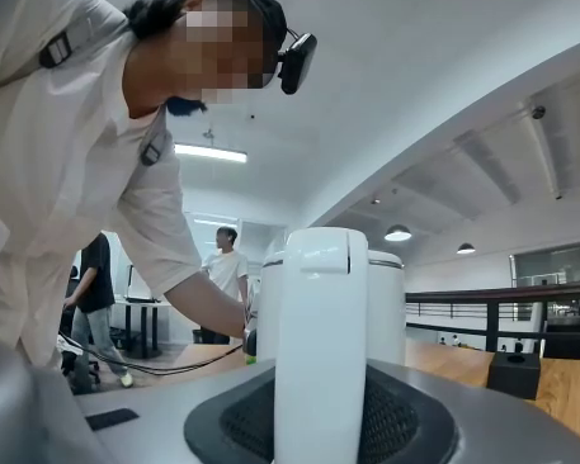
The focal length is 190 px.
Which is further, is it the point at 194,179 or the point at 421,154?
the point at 194,179

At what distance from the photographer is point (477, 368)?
307 mm

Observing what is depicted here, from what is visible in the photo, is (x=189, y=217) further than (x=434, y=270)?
No

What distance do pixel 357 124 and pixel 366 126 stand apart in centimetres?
23.1

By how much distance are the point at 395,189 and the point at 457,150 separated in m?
1.762

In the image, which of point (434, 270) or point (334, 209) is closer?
point (334, 209)

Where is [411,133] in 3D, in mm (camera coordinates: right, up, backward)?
(985, 875, -1388)

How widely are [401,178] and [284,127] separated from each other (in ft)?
9.017

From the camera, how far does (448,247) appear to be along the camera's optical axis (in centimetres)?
549.2

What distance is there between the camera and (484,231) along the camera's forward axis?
430.4 cm

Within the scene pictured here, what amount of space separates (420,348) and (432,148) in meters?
1.552

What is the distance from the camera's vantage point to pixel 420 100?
132.1 cm

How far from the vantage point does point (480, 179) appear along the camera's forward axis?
3.247 meters

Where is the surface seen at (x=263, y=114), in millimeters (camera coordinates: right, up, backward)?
(-483, 1977, -3123)

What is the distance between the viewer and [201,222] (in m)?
3.795

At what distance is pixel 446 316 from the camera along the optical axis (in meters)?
4.998

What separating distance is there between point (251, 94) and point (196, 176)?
6.896 feet

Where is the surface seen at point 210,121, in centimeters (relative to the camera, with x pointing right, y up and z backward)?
(-142.6, 196.5, -321.7)

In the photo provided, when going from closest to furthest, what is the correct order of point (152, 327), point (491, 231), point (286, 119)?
point (152, 327) < point (286, 119) < point (491, 231)

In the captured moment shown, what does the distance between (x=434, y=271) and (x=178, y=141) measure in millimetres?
8607

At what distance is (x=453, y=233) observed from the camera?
5396 mm

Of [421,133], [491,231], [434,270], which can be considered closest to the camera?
[421,133]

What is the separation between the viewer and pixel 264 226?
426.1cm
